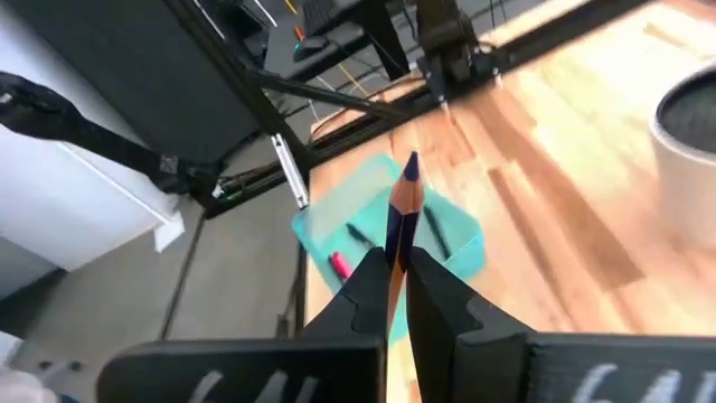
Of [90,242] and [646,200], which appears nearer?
[646,200]

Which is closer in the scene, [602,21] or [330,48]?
[602,21]

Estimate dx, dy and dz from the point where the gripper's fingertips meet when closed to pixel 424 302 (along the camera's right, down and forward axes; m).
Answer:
(0.002, 0.003, -0.032)

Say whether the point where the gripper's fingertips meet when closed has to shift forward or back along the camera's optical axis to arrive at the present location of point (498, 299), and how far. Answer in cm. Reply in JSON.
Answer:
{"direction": "forward", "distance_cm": 30.4}

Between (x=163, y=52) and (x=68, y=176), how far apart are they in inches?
48.20

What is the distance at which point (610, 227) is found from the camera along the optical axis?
0.405m

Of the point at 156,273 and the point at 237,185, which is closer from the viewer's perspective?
the point at 237,185

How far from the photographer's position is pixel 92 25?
8.326 ft

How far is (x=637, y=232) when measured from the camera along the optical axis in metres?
0.388

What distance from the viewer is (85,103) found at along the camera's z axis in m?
2.709

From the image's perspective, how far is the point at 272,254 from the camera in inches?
86.24

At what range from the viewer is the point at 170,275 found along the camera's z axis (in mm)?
2578

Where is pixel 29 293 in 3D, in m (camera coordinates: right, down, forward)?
(-3.324, 0.907, 3.557)

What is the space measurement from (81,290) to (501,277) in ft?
12.405

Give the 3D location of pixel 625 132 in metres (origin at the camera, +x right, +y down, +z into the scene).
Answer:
(0.347, -0.093, 0.476)

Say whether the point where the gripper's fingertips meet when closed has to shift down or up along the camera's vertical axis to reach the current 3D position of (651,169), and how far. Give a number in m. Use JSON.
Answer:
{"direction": "up", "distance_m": 0.057}

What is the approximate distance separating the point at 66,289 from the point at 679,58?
4271 mm

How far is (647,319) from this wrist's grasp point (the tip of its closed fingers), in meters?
0.351

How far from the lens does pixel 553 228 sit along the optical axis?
0.437m

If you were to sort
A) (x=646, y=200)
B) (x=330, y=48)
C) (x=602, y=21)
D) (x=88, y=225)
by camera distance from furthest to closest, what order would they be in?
(x=88, y=225) → (x=330, y=48) → (x=602, y=21) → (x=646, y=200)

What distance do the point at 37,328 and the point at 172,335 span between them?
1.829 m

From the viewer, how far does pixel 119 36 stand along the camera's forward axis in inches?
102.52

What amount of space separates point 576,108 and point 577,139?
0.070 m

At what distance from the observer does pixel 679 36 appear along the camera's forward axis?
1.765ft

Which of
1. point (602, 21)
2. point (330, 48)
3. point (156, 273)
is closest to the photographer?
point (602, 21)

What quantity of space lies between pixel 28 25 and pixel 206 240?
1.891m

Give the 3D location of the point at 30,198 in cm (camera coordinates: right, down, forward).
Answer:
(-264.1, -2.9, 283.4)
